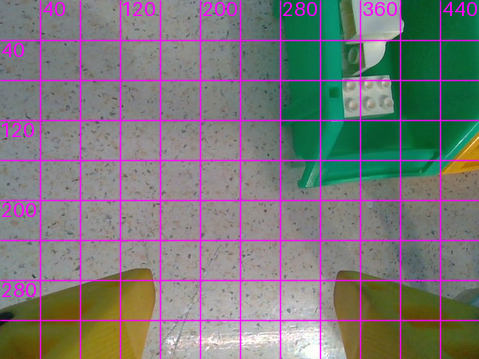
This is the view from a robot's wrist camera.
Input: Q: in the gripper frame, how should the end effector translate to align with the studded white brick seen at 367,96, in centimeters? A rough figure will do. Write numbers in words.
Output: ten centimetres to the right / three centimetres up
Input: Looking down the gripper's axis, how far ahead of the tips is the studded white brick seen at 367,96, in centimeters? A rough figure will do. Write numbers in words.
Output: seventeen centimetres
